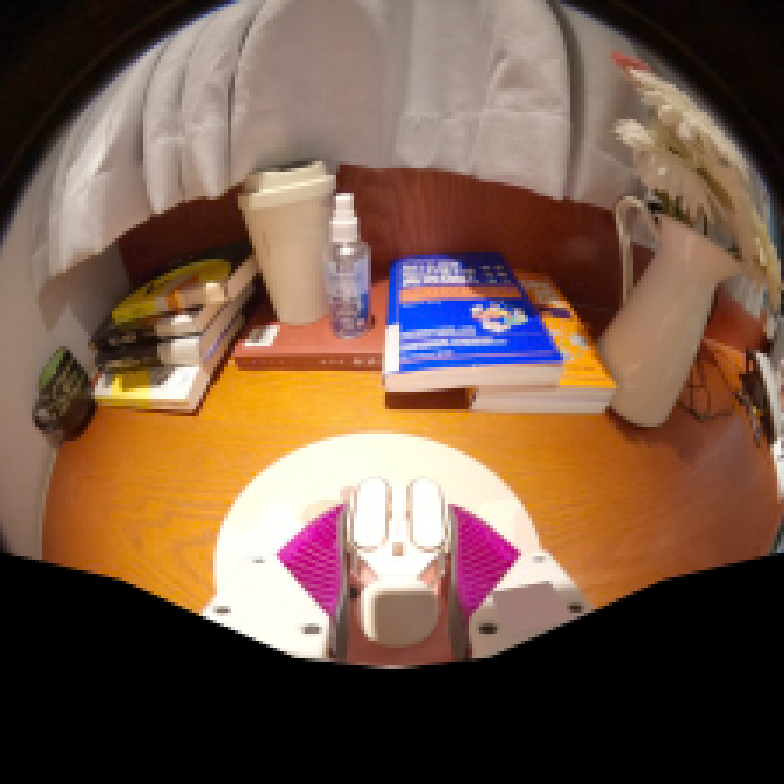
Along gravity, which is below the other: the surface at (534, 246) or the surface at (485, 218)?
the surface at (534, 246)
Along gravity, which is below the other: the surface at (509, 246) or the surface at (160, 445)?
the surface at (160, 445)
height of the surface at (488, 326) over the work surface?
58 millimetres
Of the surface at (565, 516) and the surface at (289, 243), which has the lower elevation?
the surface at (565, 516)
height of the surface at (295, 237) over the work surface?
125 millimetres
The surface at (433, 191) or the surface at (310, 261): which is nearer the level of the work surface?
the surface at (310, 261)
